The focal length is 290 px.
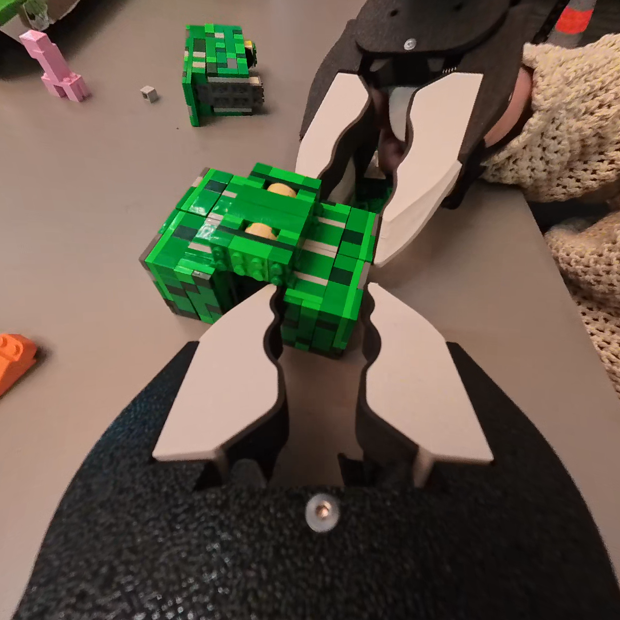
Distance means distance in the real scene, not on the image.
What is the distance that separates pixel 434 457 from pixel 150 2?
53.4 centimetres

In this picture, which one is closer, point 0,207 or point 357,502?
point 357,502

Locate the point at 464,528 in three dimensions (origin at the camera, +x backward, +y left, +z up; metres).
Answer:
(-0.047, -0.025, -0.036)

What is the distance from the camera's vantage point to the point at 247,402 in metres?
0.074

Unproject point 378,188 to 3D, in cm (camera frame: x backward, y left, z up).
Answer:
(-21.4, -5.1, 8.9)

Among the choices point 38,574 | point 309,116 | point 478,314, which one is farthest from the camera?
point 478,314

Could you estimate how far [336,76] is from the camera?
15.7 cm

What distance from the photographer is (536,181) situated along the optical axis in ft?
0.764

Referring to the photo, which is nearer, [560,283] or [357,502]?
[357,502]

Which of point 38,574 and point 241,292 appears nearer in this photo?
point 38,574

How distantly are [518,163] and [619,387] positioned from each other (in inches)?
6.82

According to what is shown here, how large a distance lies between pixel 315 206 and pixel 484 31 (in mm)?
104

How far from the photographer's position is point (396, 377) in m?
0.080

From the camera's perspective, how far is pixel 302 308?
124 millimetres

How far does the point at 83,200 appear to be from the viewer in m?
0.203

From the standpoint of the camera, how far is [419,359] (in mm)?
86

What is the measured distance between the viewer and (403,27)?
0.141 metres

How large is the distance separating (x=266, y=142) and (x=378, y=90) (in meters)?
0.111

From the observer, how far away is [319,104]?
15.9 centimetres

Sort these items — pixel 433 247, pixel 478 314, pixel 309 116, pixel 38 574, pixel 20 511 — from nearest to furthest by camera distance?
pixel 38 574
pixel 20 511
pixel 309 116
pixel 478 314
pixel 433 247

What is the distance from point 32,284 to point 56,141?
131mm

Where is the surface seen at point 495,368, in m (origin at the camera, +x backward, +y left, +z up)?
(-0.167, -0.109, -0.034)

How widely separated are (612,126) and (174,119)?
331 mm
